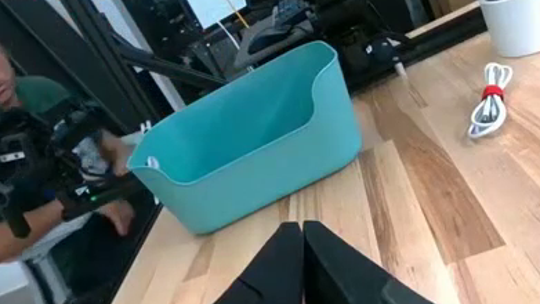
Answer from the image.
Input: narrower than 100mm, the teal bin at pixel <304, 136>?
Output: No
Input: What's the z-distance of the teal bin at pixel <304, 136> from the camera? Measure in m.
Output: 0.469
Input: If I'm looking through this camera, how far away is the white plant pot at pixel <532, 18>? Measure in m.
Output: 0.511
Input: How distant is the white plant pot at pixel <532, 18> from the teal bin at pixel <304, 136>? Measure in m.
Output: 0.304
